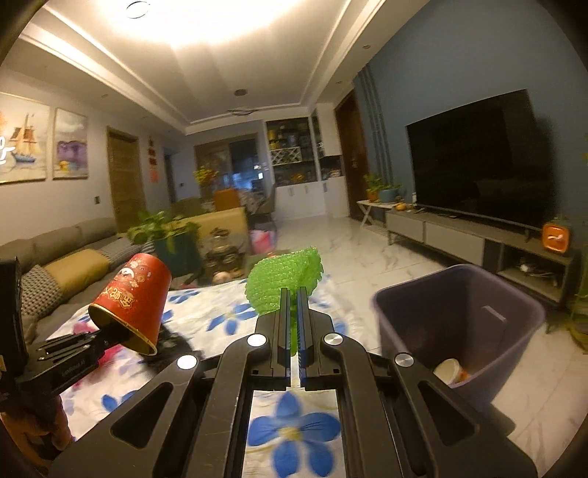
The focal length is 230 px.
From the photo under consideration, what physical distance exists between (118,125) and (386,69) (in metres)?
3.772

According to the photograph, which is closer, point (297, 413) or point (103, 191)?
point (297, 413)

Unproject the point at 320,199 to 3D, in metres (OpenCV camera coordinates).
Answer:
(0.615, -0.954, 5.145)

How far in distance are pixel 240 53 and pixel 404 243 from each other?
3156mm

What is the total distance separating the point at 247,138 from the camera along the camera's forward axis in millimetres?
4813

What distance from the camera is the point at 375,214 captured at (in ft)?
10.825

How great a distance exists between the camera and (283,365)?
7.1cm

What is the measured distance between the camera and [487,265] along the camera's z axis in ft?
3.373

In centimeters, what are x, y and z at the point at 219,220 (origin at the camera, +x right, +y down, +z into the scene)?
(-77.2, -21.9, 227.8)

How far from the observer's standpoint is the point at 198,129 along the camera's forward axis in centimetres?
444.4

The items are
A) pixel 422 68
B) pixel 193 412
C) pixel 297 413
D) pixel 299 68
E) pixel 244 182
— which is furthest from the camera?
pixel 244 182

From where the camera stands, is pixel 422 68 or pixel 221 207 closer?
pixel 422 68

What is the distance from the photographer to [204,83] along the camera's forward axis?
9.012 feet

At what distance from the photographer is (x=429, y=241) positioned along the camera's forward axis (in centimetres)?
164.9

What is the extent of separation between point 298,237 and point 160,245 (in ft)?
9.194

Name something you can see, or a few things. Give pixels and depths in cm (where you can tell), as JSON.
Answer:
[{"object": "purple trash bin", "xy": [507, 312]}, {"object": "paper cup", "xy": [448, 370], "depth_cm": 30.9}, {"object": "green foam net", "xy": [283, 281]}, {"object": "TV", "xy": [474, 165], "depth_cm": 120.1}, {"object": "sofa", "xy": [65, 264]}]

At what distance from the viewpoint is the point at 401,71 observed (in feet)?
5.824

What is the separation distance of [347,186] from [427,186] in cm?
275.1
